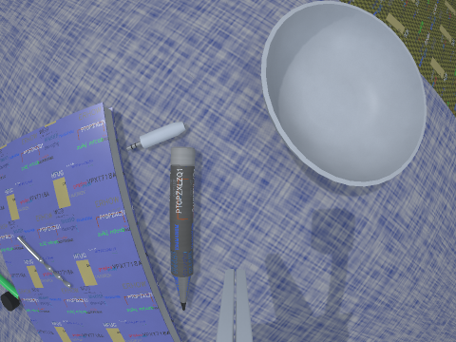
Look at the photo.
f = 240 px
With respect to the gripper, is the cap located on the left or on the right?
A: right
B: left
B
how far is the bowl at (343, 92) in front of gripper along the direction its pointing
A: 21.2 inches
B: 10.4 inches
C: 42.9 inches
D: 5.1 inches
D
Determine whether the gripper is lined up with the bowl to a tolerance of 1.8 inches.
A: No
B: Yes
A
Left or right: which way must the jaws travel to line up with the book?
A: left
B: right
A
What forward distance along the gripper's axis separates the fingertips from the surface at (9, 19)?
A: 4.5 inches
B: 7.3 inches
B
